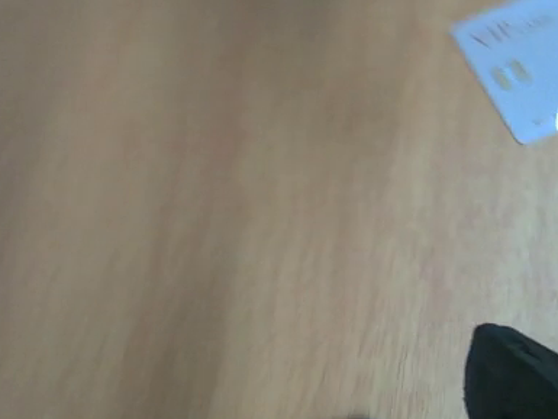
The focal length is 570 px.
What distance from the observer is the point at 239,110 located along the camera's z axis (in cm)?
22.4

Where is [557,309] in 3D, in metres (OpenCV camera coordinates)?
(0.094, 0.033, 0.211)

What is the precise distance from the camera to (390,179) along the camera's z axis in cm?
21.9

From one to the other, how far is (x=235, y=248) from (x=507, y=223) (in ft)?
0.323

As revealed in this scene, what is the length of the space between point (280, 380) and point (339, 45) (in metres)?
0.130

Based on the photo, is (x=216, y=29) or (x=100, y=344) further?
(x=216, y=29)

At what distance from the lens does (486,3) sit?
0.760ft

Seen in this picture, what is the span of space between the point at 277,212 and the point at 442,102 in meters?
0.077

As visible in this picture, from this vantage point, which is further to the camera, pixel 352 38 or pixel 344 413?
pixel 352 38

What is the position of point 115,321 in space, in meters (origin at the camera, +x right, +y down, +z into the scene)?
(-0.061, 0.042, 0.210)

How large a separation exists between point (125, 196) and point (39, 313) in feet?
0.180

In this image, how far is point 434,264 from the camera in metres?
0.214

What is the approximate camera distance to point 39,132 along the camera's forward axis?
223 millimetres

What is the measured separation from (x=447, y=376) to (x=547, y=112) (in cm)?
10.4

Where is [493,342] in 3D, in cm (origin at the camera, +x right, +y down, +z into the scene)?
(3.3, 2.0, 9.5)

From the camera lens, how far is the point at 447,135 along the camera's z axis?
22.2 centimetres

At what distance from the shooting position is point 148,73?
0.227 meters

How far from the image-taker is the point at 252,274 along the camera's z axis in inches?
8.40

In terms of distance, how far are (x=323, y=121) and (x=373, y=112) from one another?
0.019 m

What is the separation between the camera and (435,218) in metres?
0.217
